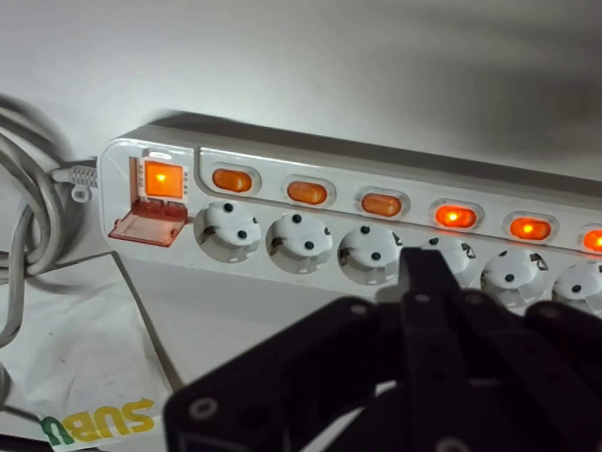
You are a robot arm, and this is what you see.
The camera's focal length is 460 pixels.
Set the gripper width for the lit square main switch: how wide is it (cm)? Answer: The lit square main switch: about 2.3 centimeters.
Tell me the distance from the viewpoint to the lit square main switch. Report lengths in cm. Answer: About 26.0 centimeters.
